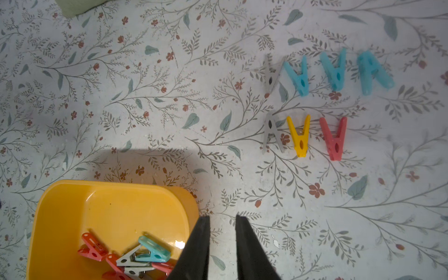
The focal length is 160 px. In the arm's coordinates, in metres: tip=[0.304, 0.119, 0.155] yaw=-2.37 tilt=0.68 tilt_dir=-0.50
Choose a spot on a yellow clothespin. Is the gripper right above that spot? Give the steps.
Yellow clothespin: at (299, 139)
Going straight down, the gripper lands at: (245, 191)
Offset right in the image ≈ 0.075 m
Offset up in the image ≈ 0.069 m
Image right, in the arm's axes = (cos(yaw), sin(yaw)) = (cos(-2.37), sin(-2.37)) = (-0.717, -0.697)
Image up, in the arm's axes = (-sin(yaw), cos(yaw)) = (0.697, -0.717)
Move = offset right × image right + offset up × image up = 0.075 × (-0.717, -0.697) + 0.069 × (0.697, -0.717) = (-0.006, -0.102) m
Target = tip + move = (0.304, 0.119) + (-0.006, -0.102) = (0.298, 0.017) m
Length of the move = √((-0.006)² + (-0.102)²) = 0.102 m
Lined up (within 0.02 m)? 0.102 ≥ 0.02, so no
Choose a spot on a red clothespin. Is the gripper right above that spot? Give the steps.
Red clothespin: at (95, 252)
Going straight down, the gripper lands at: (245, 191)
Offset right in the image ≈ -0.245 m
Offset up in the image ≈ -0.097 m
Image right, in the arm's axes = (cos(yaw), sin(yaw)) = (cos(-2.37), sin(-2.37)) = (-0.717, -0.697)
Image up, in the arm's axes = (-sin(yaw), cos(yaw)) = (0.697, -0.717)
Move = offset right × image right + offset up × image up = -0.245 × (-0.717, -0.697) + (-0.097) × (0.697, -0.717) = (0.108, 0.240) m
Target = tip + move = (0.304, 0.119) + (0.108, 0.240) = (0.412, 0.359) m
Length of the move = √(0.108² + 0.240²) = 0.263 m
Lined up (within 0.02 m)? 0.263 ≥ 0.02, so no
